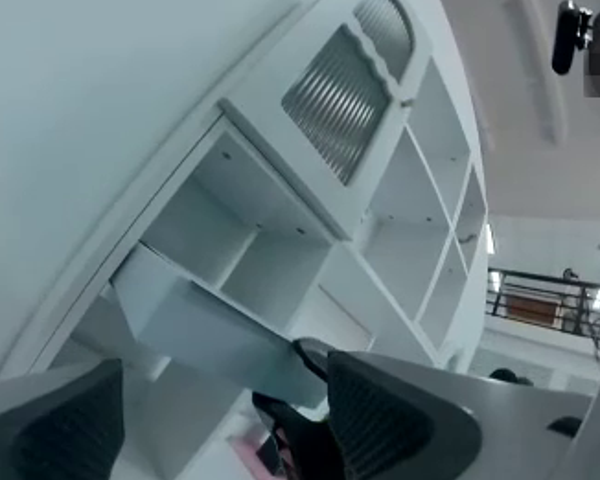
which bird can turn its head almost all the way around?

an owl

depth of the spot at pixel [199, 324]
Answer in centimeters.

Close to 21.0 cm.

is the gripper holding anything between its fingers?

no, its fingers are wide open with nothing gripped between them.

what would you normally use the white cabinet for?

storing or displaying things

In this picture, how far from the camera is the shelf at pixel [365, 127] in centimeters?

Maybe 50.0 cm.

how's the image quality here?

it's a bit soft and grainy, with a cool bluish tint.

